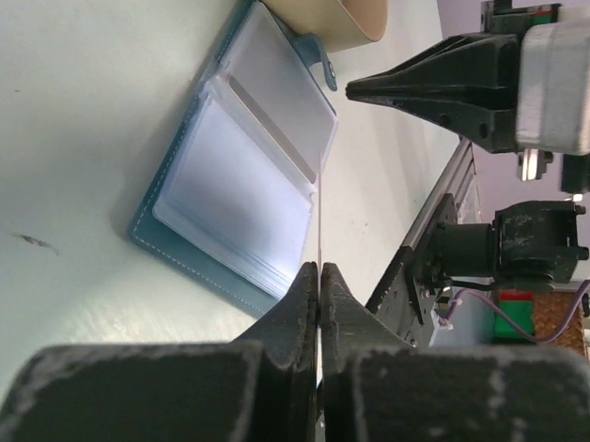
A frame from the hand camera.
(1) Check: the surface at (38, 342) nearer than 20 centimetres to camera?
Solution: yes
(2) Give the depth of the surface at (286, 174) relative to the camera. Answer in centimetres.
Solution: That's 23.4 centimetres.
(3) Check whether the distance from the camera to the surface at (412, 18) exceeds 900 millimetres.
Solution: no
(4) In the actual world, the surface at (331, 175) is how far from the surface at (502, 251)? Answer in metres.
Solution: ~0.228 metres
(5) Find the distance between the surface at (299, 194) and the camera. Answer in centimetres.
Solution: I'd say 24.4 centimetres.
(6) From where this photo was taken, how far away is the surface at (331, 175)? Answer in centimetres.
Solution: I'd estimate 29.2 centimetres.
